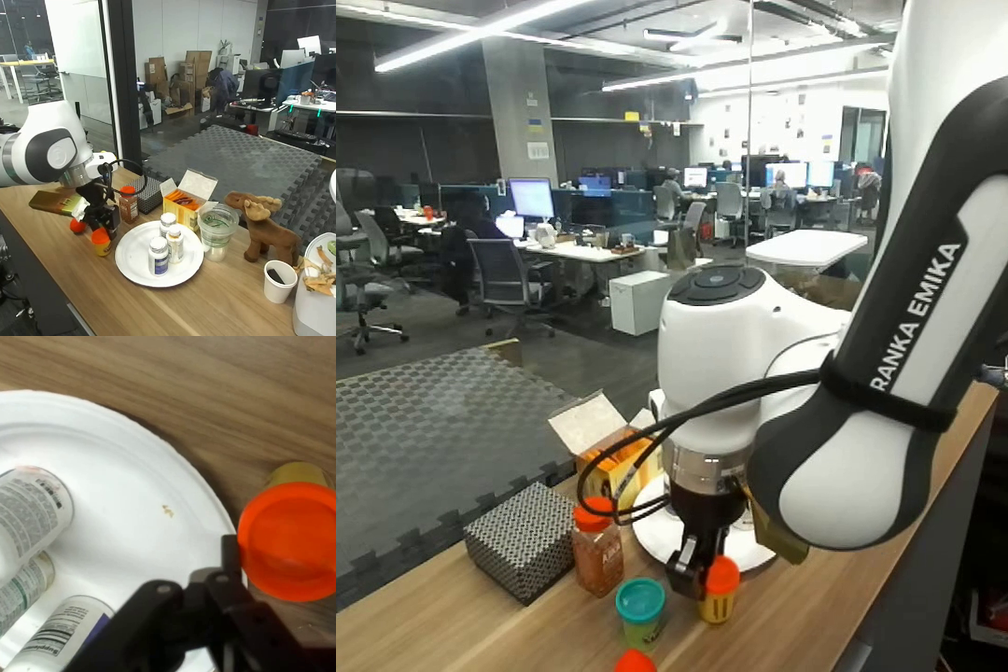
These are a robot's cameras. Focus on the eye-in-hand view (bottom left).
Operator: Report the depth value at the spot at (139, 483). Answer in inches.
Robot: 8.7in.
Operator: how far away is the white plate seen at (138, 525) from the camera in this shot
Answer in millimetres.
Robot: 234mm.
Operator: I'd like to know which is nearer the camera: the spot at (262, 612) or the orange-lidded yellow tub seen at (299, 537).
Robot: The spot at (262, 612).
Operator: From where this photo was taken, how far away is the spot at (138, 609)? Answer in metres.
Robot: 0.108m.
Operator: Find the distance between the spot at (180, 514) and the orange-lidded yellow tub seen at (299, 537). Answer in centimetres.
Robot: 8.2cm.
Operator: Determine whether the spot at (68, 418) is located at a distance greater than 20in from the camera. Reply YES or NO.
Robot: NO.
